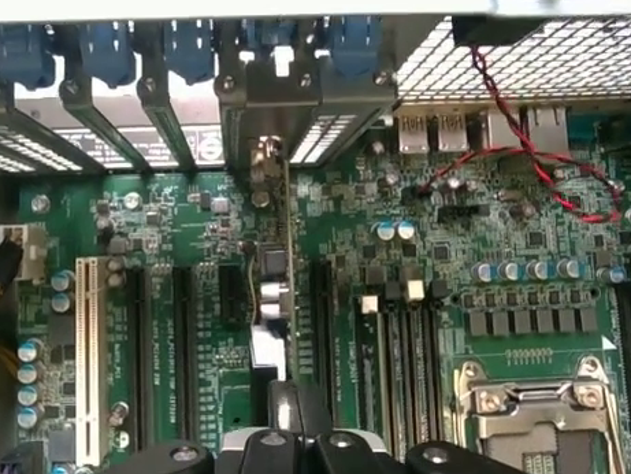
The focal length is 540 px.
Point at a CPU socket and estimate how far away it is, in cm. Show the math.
Pixel: (535, 410)
Endpoints: (478, 441), (617, 434)
Span in the image = sqrt((617 - 478)^2 + (441 - 434)^2) = 139 px
Real span ≈ 6.5 cm
Depth = focal length * real span / span in the image = 540 * 6.5 / 139 = 25.3 cm
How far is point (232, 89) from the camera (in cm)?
14.3
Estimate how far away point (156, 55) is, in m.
0.138
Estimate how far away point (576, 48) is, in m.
0.166
